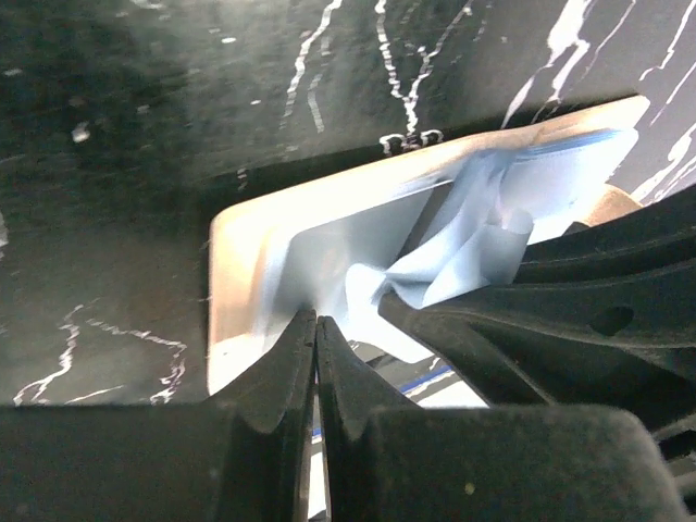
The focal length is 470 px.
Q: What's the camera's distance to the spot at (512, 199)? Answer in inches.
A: 6.1 inches
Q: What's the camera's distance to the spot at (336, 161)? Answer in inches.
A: 4.4 inches
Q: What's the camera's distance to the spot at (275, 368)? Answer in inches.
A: 3.7 inches
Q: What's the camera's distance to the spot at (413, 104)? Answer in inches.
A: 4.4 inches
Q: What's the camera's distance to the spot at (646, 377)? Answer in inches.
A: 4.7 inches
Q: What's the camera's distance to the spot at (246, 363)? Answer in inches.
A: 6.4 inches
